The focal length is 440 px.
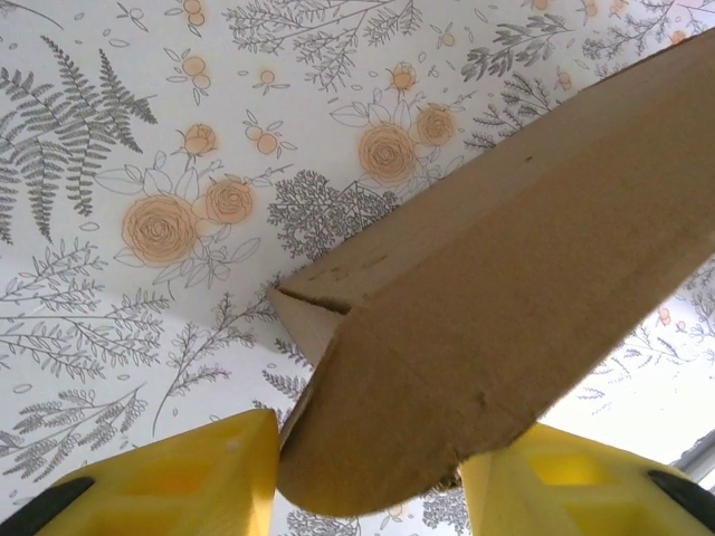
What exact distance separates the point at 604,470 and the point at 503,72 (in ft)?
1.031

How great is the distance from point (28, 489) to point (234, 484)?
0.233 m

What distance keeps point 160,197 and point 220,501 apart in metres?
0.223

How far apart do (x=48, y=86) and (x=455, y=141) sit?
0.806 ft

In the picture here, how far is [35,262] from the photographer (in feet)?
0.749

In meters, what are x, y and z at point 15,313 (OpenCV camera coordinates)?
(-0.181, 0.023, 0.225)

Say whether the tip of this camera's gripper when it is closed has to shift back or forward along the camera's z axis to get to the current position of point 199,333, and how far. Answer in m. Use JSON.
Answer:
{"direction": "forward", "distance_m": 0.155}

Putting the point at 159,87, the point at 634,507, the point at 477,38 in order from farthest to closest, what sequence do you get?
1. the point at 477,38
2. the point at 159,87
3. the point at 634,507

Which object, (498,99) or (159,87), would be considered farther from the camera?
(498,99)

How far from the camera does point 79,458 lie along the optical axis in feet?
0.751

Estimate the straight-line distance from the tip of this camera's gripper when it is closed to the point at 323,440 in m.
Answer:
0.011

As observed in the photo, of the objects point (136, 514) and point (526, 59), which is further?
point (526, 59)

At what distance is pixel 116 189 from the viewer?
0.792ft

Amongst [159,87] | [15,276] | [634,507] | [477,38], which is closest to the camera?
[634,507]

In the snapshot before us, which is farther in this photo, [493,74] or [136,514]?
[493,74]

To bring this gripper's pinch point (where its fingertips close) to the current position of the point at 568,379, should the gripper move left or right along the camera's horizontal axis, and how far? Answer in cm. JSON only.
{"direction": "right", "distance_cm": 3.3}

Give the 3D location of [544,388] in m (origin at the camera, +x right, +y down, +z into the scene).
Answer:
(0.031, 0.020, 0.072)

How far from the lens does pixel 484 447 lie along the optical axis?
0.238 feet

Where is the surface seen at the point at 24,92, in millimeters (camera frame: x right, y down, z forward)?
(-181, -95, 232)

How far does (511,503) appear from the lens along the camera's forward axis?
0.202 ft

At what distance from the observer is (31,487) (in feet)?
0.729

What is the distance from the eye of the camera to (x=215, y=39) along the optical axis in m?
0.261

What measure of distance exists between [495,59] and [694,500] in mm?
322

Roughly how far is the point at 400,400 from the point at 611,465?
0.034 metres

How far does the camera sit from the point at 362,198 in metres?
0.281

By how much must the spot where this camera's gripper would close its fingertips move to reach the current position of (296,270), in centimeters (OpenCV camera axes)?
(-4.1, -3.3, 17.3)

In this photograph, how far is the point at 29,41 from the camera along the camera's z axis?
234 mm
